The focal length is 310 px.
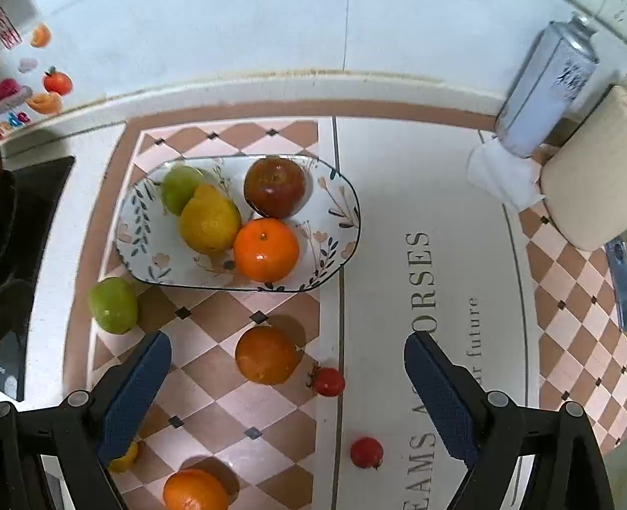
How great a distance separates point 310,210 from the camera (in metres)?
0.340

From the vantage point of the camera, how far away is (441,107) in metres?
0.411

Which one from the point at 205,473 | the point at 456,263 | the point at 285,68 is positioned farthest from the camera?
the point at 285,68

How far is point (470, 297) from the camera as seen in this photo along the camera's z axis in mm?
315

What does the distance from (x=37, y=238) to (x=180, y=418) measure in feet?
1.135

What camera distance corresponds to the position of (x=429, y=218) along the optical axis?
0.347 m

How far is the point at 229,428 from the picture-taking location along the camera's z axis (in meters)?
0.268

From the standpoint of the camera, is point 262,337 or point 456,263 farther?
point 456,263

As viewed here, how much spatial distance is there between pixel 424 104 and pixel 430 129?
0.166ft

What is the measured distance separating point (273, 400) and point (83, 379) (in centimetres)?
23.4

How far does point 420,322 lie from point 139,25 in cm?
48.5

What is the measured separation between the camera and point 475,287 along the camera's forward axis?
0.319m

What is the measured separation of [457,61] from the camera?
0.336 m

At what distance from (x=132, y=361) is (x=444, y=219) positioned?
0.348m

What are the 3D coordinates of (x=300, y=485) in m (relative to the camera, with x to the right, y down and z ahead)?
(-0.008, 0.230, 0.248)

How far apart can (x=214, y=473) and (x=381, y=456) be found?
16.9cm

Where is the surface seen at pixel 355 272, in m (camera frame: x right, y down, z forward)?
(0.045, 0.018, 0.324)

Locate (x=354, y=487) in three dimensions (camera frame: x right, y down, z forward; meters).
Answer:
(0.047, 0.233, 0.247)

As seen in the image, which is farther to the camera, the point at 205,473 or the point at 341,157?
the point at 341,157

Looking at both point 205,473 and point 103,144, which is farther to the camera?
point 103,144

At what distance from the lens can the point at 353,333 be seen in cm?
30.3

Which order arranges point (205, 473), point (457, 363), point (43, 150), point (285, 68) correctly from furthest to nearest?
point (43, 150), point (285, 68), point (457, 363), point (205, 473)

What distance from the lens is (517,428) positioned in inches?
2.25
